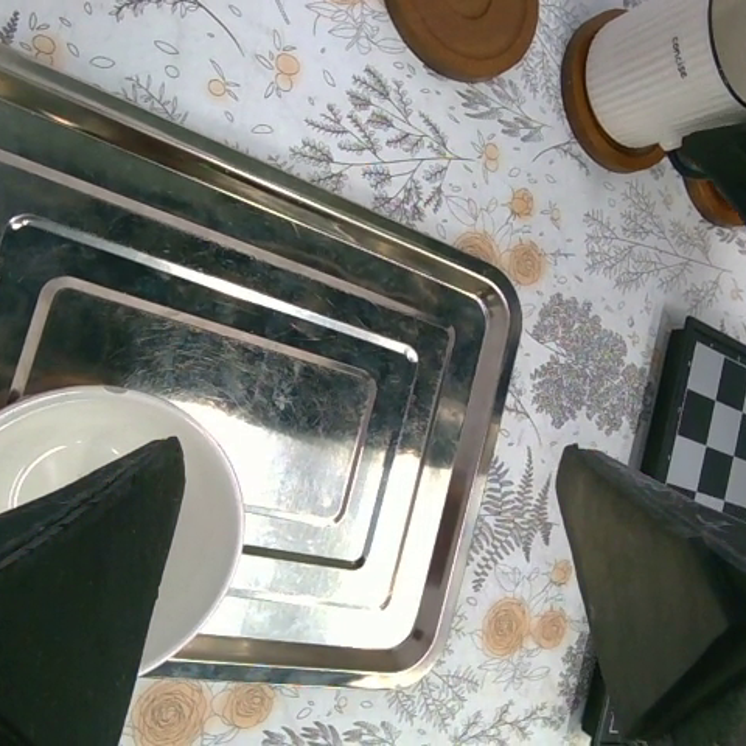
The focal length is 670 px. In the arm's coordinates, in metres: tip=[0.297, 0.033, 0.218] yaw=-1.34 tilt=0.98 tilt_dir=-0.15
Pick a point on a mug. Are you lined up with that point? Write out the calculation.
Mug: at (690, 66)
Where the gripper would land if lowered vertically: (171, 419)
Error right in the image ≈ 0.263 m
Error up in the image ≈ 0.198 m
Image right, in the arm's axes = (cos(yaw), sin(yaw)) = (cos(-1.34), sin(-1.34)) = (0.229, -0.973)
Image up, in the arm's axes = (-sin(yaw), cos(yaw)) = (0.973, 0.229)
Move = error right × image right + error up × image up = 0.263 × (0.229, -0.973) + 0.198 × (0.973, 0.229) = (0.253, -0.211) m
New position = tip + move = (0.297, 0.033) + (0.253, -0.211) = (0.550, -0.178) m
Distance to move = √(0.253² + (-0.211)²) = 0.329 m
Lined up (within 0.02 m)? 0.329 ≥ 0.02, so no
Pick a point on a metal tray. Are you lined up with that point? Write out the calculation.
Metal tray: at (45, 244)
Where the gripper would land if lowered vertically: (171, 419)
Error right in the image ≈ -0.057 m
Error up in the image ≈ 0.080 m
Image right, in the arm's axes = (cos(yaw), sin(yaw)) = (cos(-1.34), sin(-1.34)) = (0.229, -0.973)
Image up, in the arm's axes = (-sin(yaw), cos(yaw)) = (0.973, 0.229)
Move = error right × image right + error up × image up = -0.057 × (0.229, -0.973) + 0.080 × (0.973, 0.229) = (0.065, 0.074) m
New position = tip + move = (0.297, 0.033) + (0.065, 0.074) = (0.362, 0.107) m
Distance to move = √(0.065² + 0.074²) = 0.098 m
Lined up (within 0.02 m)? 0.098 ≥ 0.02, so no
